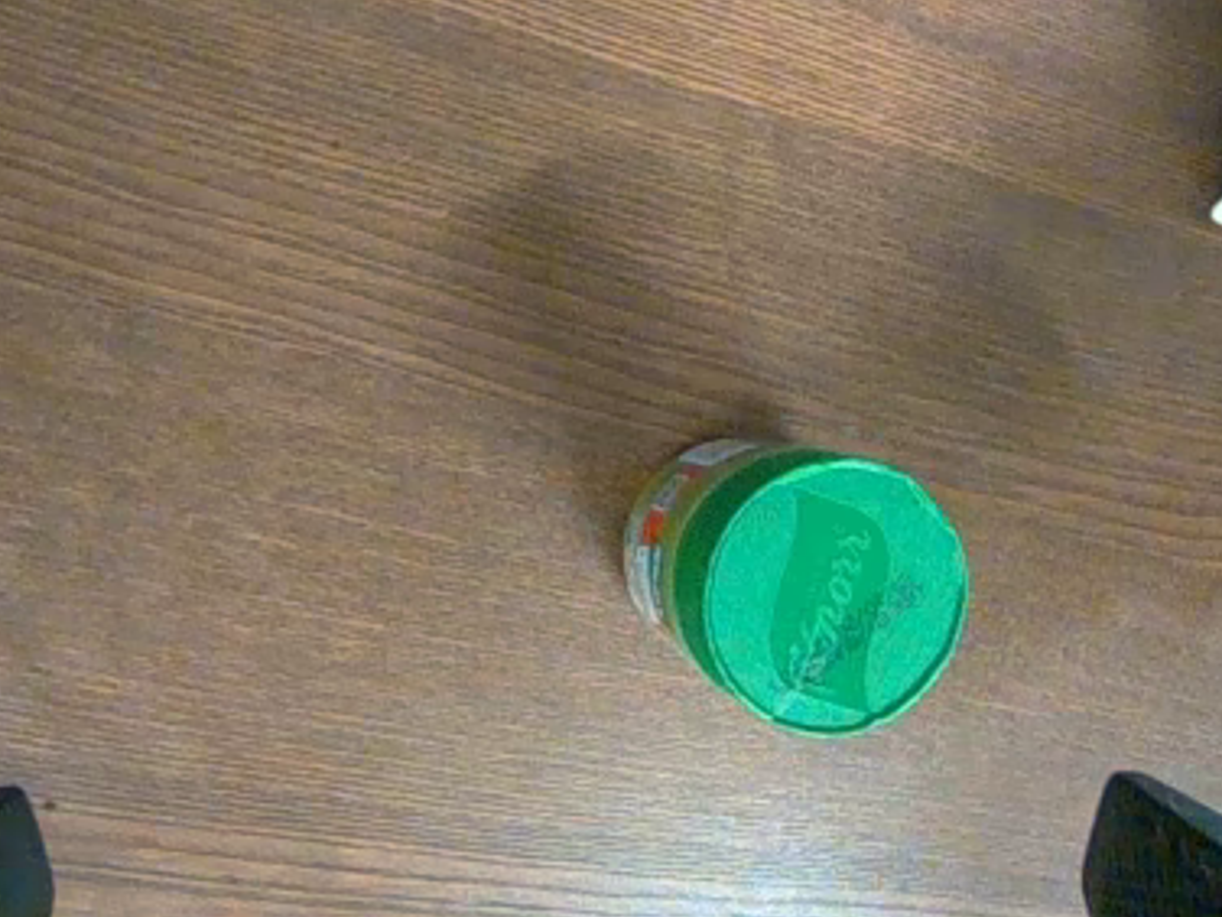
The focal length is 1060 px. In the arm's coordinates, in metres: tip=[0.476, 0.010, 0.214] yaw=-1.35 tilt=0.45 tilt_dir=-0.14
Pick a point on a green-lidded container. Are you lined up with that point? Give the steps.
Green-lidded container: at (791, 547)
Going straight down, the gripper lands at: (443, 553)
Offset right in the picture ~ 0.075 m
Offset up in the picture ~ 0.011 m
Picture right, in the arm's axes = (cos(yaw), sin(yaw)) = (cos(-1.35), sin(-1.35)) = (0.219, -0.976)
Picture up, in the arm's axes = (-sin(yaw), cos(yaw)) = (0.976, 0.219)
Move = offset right * picture right + offset up * picture up = 0.075 * (0.219, -0.976) + 0.011 * (0.976, 0.219) = (0.027, -0.071) m
Target = tip + move = (0.476, 0.010) + (0.027, -0.071) = (0.503, -0.061) m
Distance to move = sqrt(0.027**2 + (-0.071)**2) = 0.076 m
Lined up (within 0.02 m)? 0.076 >= 0.02, so no
